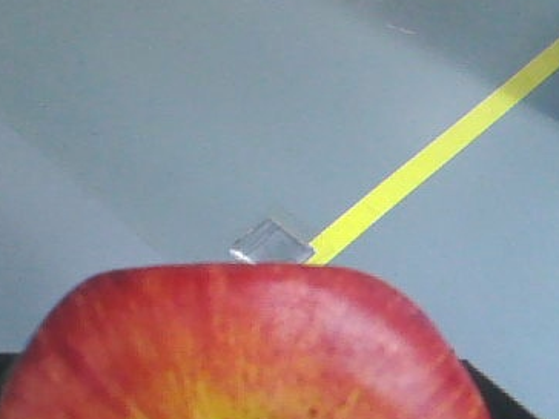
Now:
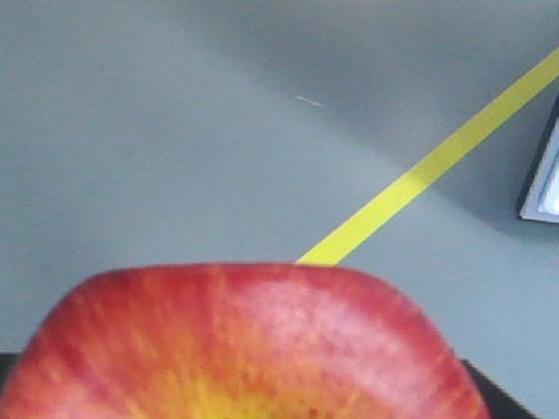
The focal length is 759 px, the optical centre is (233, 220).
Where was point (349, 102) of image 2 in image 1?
[438, 28]
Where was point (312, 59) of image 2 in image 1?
out of view
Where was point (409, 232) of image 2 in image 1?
[507, 138]
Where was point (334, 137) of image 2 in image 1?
[427, 59]
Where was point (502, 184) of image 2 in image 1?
out of view
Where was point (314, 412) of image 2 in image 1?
moved
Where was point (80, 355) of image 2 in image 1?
moved
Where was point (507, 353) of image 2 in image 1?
out of view
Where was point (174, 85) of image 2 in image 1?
[271, 16]
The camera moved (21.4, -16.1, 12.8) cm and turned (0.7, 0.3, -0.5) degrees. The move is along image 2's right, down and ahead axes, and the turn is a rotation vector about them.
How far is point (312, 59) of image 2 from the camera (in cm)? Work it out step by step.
In image 1: out of view, so can't triangulate
Depth by eye ≈ 172.5 cm
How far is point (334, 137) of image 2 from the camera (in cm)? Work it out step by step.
In image 1: (427, 59)
Lens distortion: small
Without the rotation = (427, 59) rotated by (-0.7, -0.3, 0.5) degrees = (424, 71)
Shift in x = 424 − 334 = 90 px
Pixels from centre = 424 − 233 = 191 px
Depth = (focal length × move right − pixels from centre × move ahead) ÷ shift = (759 × 21.4 − 191 × 12.8) ÷ 90 = (16242.6 − 2444.8) ÷ 90 = 13797.8 ÷ 90 = 153.3 cm
